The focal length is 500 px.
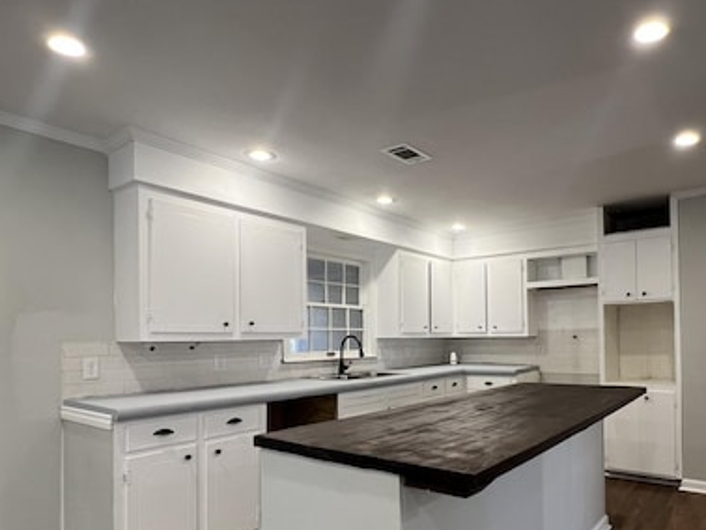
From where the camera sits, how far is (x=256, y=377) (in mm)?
3876

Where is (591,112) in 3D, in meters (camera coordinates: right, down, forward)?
(1.27, -0.79, 2.58)

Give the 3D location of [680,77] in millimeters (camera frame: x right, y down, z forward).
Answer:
(1499, -850, 2172)

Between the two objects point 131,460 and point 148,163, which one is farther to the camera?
point 148,163

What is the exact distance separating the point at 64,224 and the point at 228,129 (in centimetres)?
108

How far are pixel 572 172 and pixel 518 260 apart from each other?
1617mm

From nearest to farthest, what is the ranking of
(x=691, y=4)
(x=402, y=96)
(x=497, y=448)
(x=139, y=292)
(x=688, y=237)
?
(x=497, y=448) < (x=691, y=4) < (x=402, y=96) < (x=139, y=292) < (x=688, y=237)

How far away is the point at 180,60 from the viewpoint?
7.90ft

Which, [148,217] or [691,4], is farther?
[148,217]

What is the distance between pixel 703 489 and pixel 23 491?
4.61m

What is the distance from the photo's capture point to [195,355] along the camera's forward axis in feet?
11.7

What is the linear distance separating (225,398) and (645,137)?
9.56 feet

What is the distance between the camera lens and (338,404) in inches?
141

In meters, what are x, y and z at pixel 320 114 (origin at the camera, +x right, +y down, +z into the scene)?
(-0.14, -0.76, 2.81)

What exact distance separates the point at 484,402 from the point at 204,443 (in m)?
1.58

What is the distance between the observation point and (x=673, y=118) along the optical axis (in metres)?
2.57

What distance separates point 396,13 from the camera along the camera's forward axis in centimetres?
196

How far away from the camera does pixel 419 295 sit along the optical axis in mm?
5113

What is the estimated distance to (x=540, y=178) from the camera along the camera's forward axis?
3.64 m

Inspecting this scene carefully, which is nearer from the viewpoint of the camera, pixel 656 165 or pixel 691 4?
pixel 691 4

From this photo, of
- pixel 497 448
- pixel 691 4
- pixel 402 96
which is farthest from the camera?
pixel 402 96

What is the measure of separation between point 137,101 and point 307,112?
82cm

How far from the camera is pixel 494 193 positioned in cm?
403
